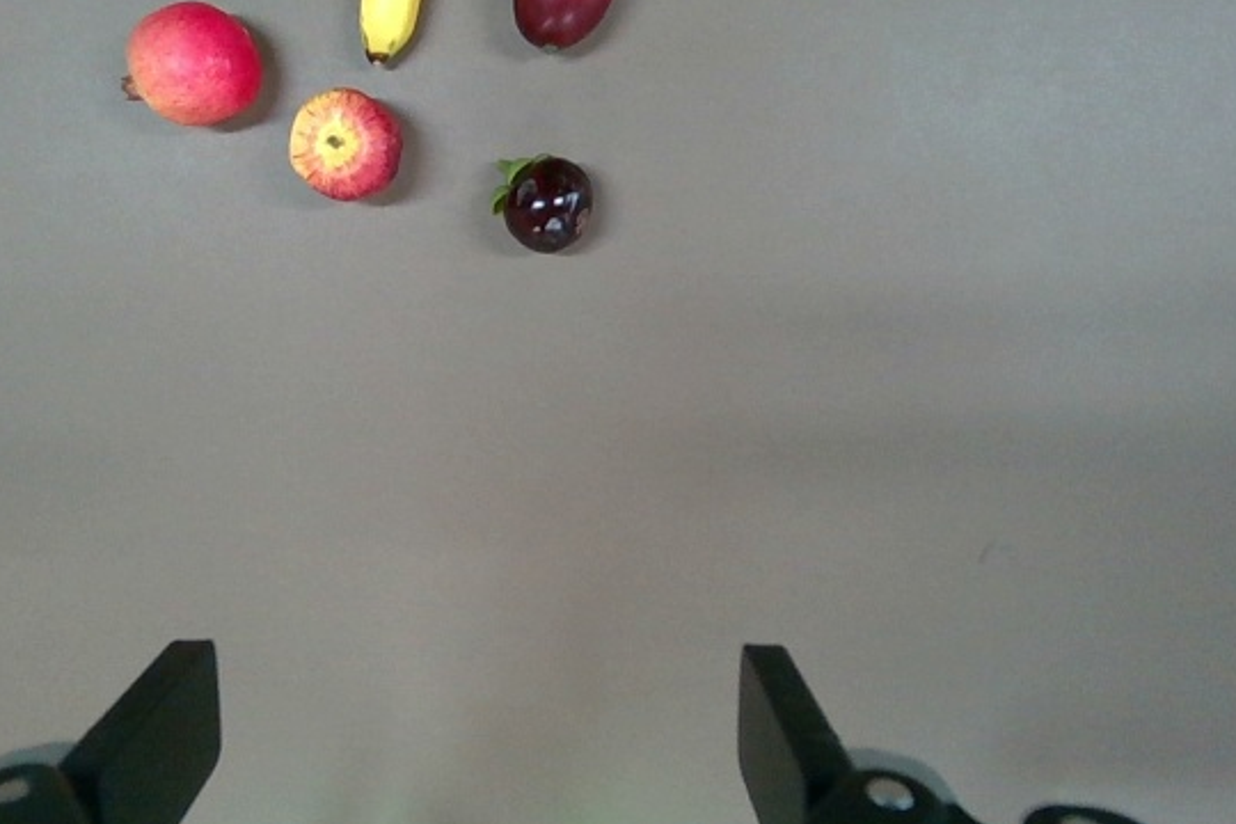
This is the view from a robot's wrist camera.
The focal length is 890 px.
Is the dark maroon fruit's width under 10 centimeters?
a: Yes b: No
a
how wide the apple seen at (346, 145) is?
a: 19.5 centimeters b: 3.9 centimeters c: 11.5 centimeters d: 6.7 centimeters
d
At what distance from the camera does the apple seen at (346, 145) appear?
a: 54.6 centimeters b: 222.7 centimeters c: 27.0 centimeters d: 110.3 centimeters
a
What's the distance to the dark maroon fruit from the camera position?
a: 101.7 centimeters b: 55.8 centimeters
b
